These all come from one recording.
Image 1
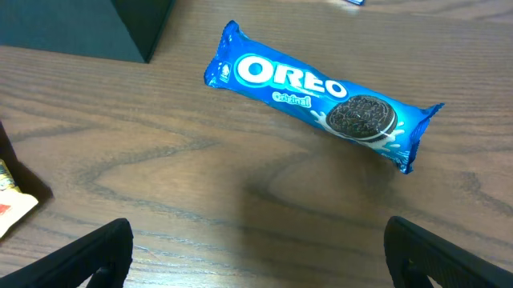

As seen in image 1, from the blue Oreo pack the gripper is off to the left.
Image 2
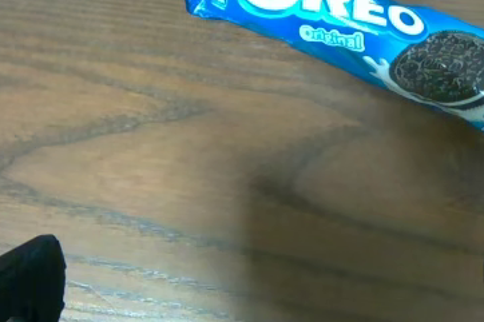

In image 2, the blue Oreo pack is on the right.
